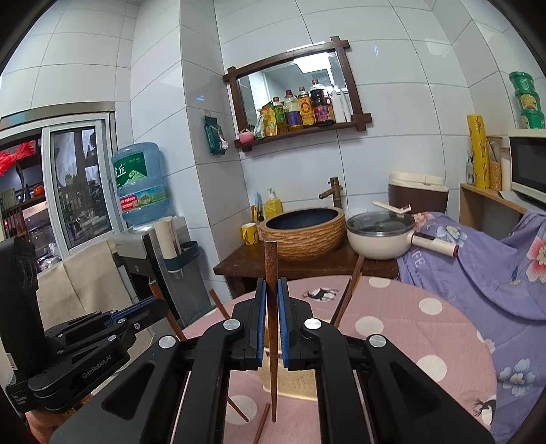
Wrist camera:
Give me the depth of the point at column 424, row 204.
71.5 centimetres
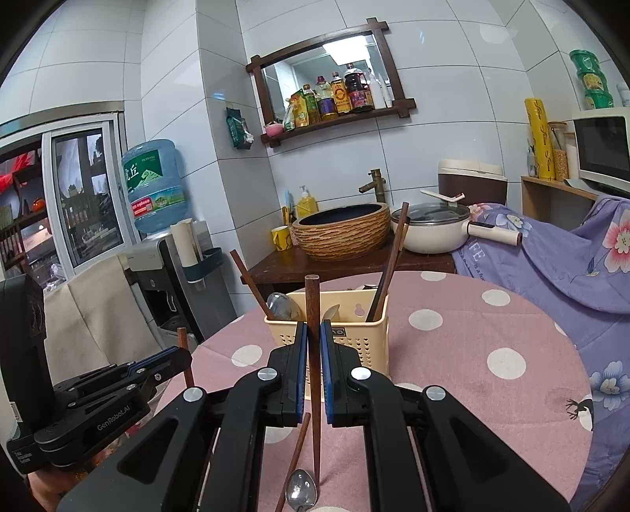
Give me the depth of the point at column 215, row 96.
79.9 centimetres
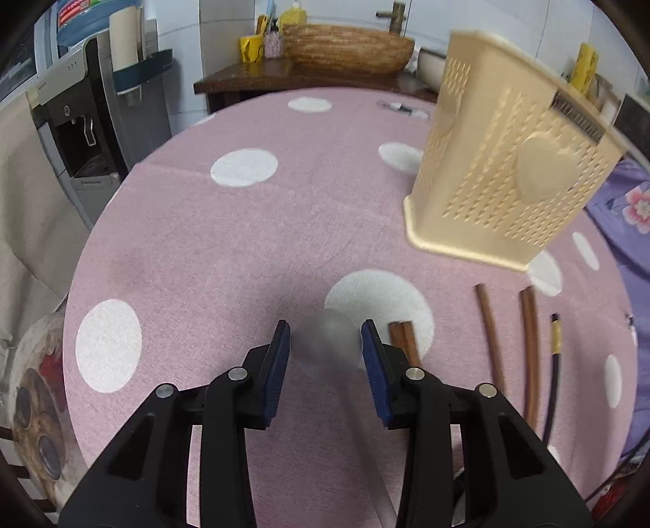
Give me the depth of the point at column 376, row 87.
47.0 centimetres
